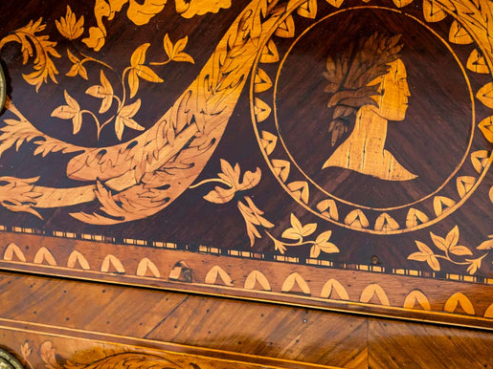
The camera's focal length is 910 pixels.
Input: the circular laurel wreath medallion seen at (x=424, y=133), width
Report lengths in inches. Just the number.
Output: 5.2
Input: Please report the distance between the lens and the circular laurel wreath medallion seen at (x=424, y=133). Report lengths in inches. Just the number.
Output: 18.5
